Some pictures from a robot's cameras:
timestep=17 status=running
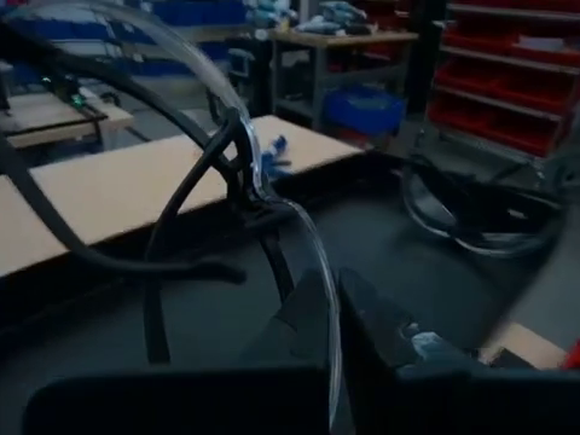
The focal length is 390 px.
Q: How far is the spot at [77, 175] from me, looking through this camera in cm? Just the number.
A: 136
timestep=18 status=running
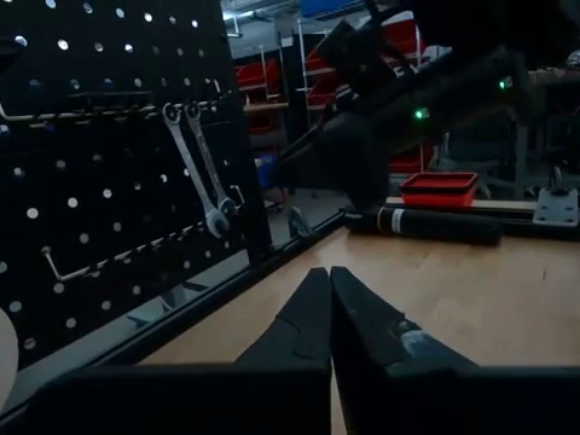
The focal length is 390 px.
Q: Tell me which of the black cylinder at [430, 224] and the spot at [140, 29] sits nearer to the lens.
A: spot at [140, 29]
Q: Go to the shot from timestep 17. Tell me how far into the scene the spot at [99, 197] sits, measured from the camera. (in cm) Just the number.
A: 123
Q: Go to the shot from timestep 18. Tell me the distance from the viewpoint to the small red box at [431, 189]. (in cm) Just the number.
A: 66
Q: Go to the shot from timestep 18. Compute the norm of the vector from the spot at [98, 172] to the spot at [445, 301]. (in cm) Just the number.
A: 36
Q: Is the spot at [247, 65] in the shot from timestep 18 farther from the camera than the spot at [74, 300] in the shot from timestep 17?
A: yes
